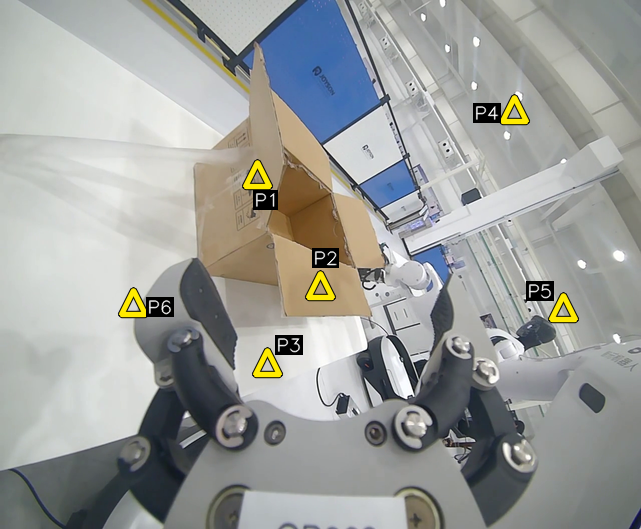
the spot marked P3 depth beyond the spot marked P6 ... 15.5 cm
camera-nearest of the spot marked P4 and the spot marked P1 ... the spot marked P1
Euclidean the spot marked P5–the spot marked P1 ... 1026.6 cm
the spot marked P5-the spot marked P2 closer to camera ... the spot marked P2
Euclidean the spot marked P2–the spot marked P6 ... 26.3 cm
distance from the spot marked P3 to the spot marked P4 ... 1046.0 cm
